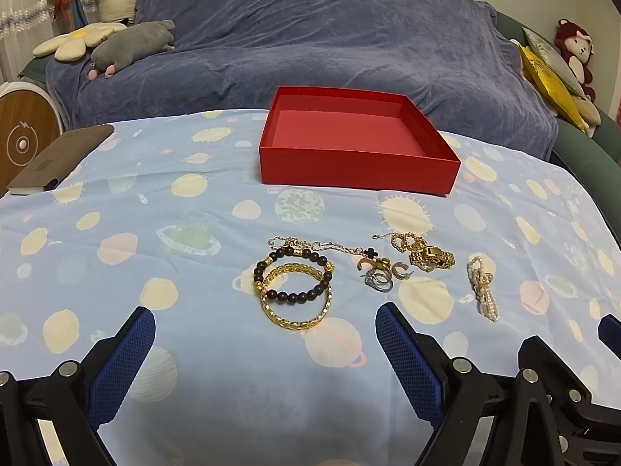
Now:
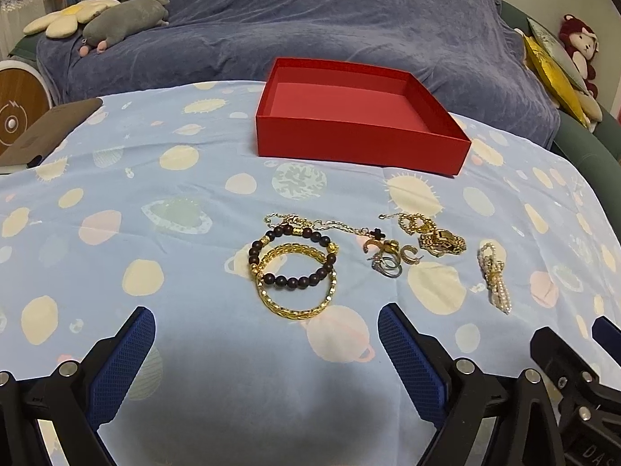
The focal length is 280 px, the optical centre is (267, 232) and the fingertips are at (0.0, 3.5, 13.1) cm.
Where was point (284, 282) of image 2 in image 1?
[285, 297]
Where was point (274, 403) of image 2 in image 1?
[276, 404]
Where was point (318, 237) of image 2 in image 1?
[316, 257]
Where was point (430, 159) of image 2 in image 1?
[422, 180]
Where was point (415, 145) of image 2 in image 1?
[408, 168]
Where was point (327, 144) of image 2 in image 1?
[325, 171]
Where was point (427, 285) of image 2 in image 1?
[417, 298]
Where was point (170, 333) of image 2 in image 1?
[182, 343]
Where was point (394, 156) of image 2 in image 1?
[388, 179]
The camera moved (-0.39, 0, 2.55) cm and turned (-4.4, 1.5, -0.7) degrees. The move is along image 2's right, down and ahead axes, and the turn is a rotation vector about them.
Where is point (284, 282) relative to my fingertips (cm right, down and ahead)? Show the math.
Same point in image 1: (285, 297)
Lens distortion: small
Corrected for the turn = (285, 297) rotated by (4.4, -1.5, 0.7) degrees = (277, 275)
Shift in x = 277 − 284 = -7 px, too small to triangulate
Depth by eye ≈ 19.3 cm
Right of the camera = (x − centre x) × depth ÷ focal length = (284 − 267) × 19.3 ÷ 280 = 1.2 cm
Down from the camera = (y − centre y) × depth ÷ focal length = (282 − 232) × 19.3 ÷ 280 = 3.4 cm
From the fingertips = (right, down, depth) − fingertips = (1.2, 3.4, 19.3) − (0.0, 3.5, 13.1) = (1.2, -0.1, 6.2) cm
Would the fingertips close on that exact spot? no
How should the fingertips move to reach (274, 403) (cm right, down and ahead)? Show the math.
Same point in image 1: (276, 404)
Lens distortion: too large to triangulate
Depth by eye ≈ 14.3 cm
Right of the camera ≈ 0.4 cm
Down from the camera ≈ 10.1 cm
From the fingertips = (right, down, depth) − fingertips = (0.4, 10.1, 14.3) − (0.0, 3.5, 13.1) = (0.4, 6.6, 1.2) cm
Would the fingertips close on that exact spot? no
